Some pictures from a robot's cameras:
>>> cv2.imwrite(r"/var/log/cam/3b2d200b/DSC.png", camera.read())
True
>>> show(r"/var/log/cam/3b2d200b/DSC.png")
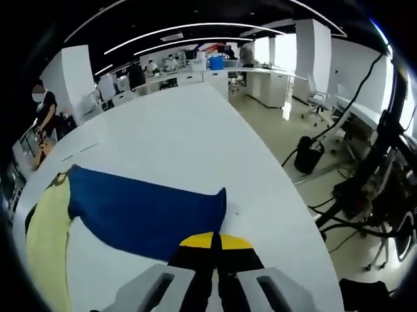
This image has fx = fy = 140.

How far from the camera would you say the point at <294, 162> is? 1256 mm
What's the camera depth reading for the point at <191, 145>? 248 mm
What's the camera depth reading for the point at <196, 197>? 160 mm
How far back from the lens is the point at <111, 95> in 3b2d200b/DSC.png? 1623 mm
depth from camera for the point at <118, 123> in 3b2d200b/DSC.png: 416 mm
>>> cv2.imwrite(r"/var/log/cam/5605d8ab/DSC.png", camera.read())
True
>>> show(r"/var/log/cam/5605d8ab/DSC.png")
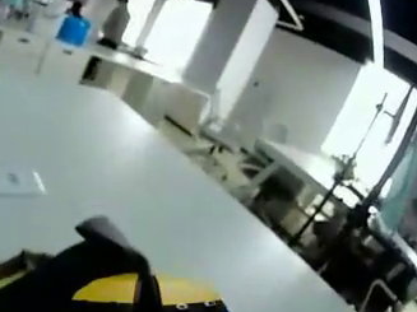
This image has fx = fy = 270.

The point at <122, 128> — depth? 666 mm
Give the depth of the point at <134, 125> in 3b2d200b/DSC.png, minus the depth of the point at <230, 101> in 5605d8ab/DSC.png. -3932 mm
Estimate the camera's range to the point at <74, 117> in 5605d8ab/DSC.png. 568 mm
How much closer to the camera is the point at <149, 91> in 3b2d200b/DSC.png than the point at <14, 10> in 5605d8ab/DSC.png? 1534 mm
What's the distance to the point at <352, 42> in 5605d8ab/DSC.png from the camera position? 3788 mm
